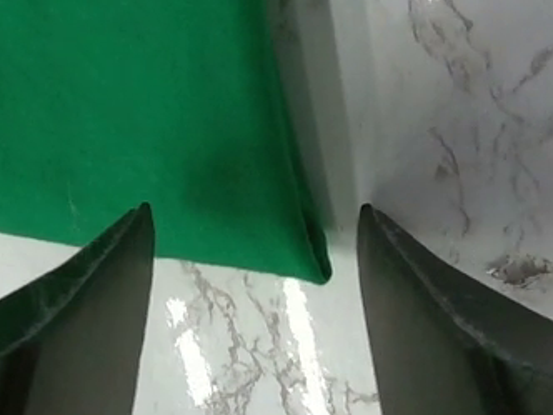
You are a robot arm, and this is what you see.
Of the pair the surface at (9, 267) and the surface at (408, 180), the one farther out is the surface at (9, 267).
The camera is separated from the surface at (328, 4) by 13.1 centimetres.
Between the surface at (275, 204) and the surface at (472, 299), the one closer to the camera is the surface at (472, 299).
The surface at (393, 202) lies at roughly 14.7 centimetres from the camera.
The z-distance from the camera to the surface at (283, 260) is 15.7 centimetres.
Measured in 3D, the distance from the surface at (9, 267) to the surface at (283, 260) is 16.2 centimetres.
